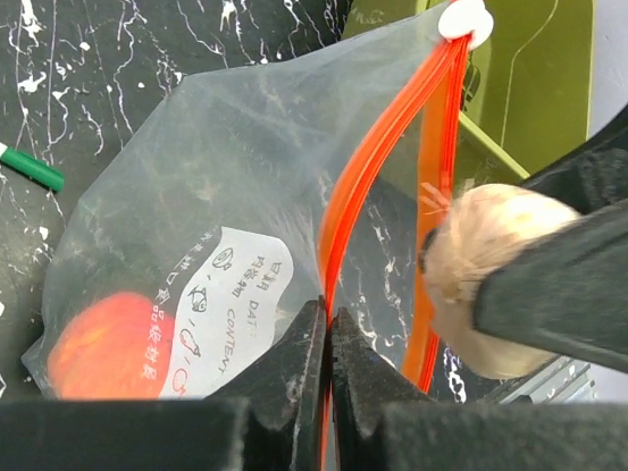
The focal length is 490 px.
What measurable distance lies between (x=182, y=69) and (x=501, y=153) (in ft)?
0.934

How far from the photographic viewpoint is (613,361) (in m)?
0.095

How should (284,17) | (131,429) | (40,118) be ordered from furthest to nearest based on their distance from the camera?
(284,17), (40,118), (131,429)

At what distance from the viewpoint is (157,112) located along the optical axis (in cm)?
40.8

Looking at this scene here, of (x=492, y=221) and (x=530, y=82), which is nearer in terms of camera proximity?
(x=492, y=221)

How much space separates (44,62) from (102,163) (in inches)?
3.23

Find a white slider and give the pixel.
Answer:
(465, 19)

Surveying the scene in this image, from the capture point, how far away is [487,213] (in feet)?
0.384

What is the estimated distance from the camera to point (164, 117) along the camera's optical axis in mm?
399

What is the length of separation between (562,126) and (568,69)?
0.281 feet

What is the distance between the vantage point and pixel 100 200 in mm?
359

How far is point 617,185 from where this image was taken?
145 mm

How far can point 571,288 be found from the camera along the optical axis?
95 mm

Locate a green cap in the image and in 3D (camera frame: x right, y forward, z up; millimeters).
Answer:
(32, 168), at (-194, 346, 46)

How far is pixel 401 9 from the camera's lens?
0.419 m

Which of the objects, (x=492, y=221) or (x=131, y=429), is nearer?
(x=131, y=429)

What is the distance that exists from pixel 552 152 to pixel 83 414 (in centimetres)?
60.2

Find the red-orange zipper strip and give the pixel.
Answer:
(378, 156)

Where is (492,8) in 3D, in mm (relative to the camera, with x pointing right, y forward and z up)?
(250, 684, 318)

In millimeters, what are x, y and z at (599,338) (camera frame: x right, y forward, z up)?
(58, 96, -21)
